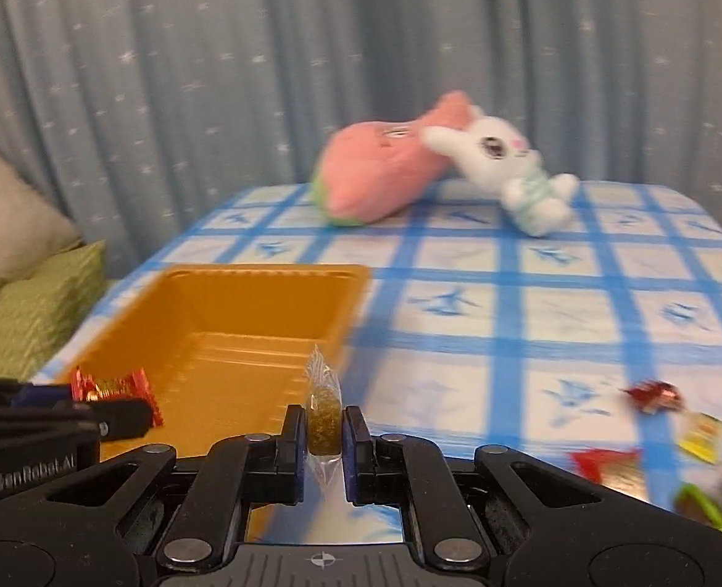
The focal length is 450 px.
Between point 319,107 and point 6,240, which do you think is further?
point 6,240

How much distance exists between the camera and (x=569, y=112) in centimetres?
67.0

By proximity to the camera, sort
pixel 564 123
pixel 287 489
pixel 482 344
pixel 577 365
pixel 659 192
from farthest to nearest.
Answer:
pixel 564 123 → pixel 659 192 → pixel 482 344 → pixel 577 365 → pixel 287 489

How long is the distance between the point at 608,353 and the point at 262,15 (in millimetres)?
761

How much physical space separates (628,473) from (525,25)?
26.81 inches

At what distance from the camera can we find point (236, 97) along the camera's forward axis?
816 millimetres

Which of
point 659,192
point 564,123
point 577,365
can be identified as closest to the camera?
point 577,365

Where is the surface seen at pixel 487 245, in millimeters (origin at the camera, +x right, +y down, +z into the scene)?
(151, -57, 534)

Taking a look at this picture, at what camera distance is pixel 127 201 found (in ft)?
3.481

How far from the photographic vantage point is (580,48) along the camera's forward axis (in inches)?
23.15

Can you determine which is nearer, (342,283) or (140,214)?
(342,283)

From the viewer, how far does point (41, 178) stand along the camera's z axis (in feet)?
3.393

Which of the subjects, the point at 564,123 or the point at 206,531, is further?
the point at 564,123

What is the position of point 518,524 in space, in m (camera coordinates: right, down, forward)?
(0.026, 0.037, 0.065)

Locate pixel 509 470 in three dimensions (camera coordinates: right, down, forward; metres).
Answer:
(0.029, 0.033, 0.080)

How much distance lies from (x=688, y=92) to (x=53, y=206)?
59.77 inches

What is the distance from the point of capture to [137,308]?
0.387 metres

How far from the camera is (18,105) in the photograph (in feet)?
3.066

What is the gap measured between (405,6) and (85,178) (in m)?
0.873

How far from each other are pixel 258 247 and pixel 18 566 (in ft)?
1.912

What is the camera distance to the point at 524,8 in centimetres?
61.5

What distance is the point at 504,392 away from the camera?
13.13 inches

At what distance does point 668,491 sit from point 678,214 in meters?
0.485
